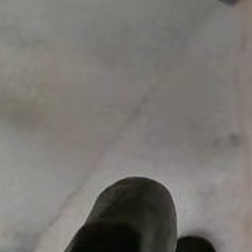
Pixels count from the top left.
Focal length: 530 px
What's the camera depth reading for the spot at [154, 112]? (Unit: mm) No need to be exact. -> 667mm
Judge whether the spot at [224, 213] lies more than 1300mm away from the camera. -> No
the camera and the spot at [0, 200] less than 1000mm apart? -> Yes
